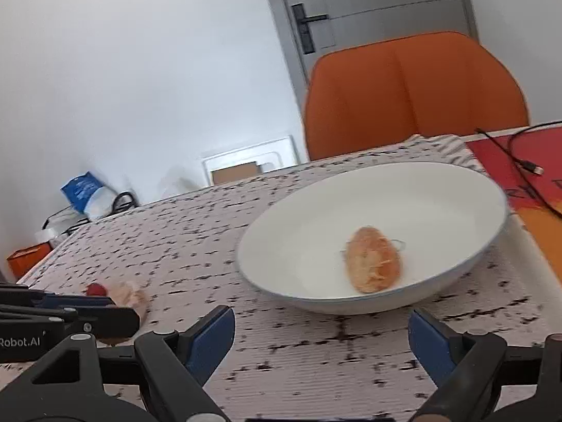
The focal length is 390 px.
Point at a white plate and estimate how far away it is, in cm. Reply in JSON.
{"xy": [442, 213], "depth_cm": 30.8}
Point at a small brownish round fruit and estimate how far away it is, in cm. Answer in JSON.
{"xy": [373, 262], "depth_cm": 25.9}
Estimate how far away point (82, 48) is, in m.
1.62
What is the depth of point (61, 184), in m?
1.97
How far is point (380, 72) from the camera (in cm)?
77.9
